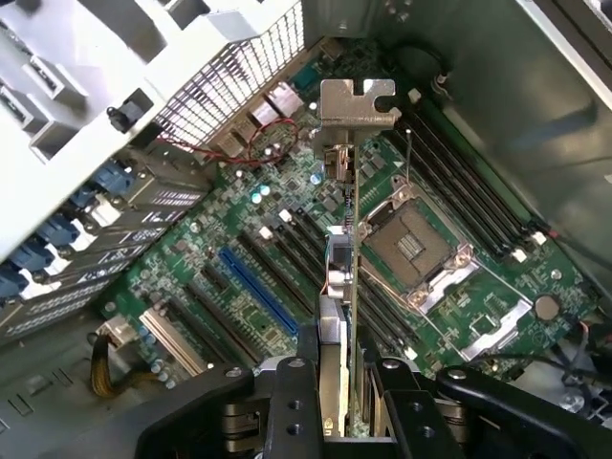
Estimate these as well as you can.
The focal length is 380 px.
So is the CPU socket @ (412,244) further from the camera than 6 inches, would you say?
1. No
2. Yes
2
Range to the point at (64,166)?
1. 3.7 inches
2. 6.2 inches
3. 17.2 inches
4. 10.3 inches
2
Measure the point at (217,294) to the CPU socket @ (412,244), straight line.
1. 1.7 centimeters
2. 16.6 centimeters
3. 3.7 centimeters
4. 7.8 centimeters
2
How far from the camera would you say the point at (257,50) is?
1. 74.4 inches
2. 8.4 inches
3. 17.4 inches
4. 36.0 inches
2
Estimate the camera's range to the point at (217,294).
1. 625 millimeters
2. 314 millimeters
2
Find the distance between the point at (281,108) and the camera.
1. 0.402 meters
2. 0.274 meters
2
